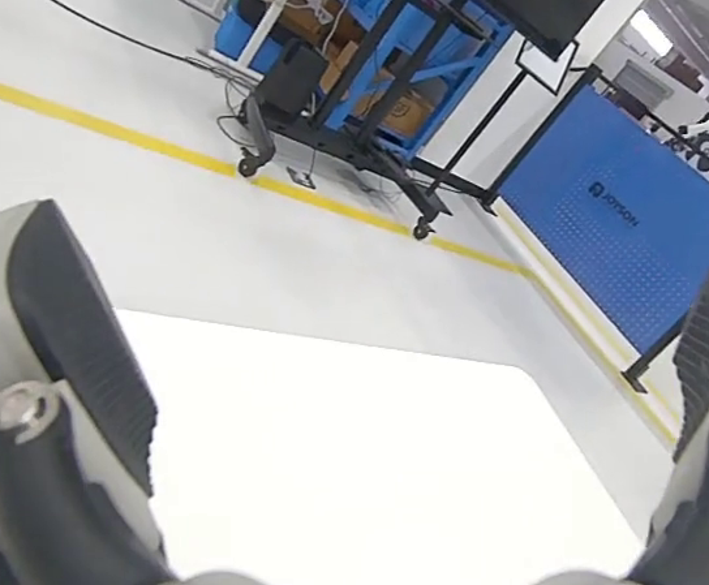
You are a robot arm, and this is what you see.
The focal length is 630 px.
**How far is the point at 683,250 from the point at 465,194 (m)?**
1.38 metres.

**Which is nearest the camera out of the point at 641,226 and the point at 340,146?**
The point at 340,146.

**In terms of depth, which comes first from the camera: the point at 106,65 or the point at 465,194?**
The point at 106,65.

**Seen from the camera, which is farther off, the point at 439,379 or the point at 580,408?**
The point at 580,408.

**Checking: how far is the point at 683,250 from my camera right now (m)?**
3.12 metres.

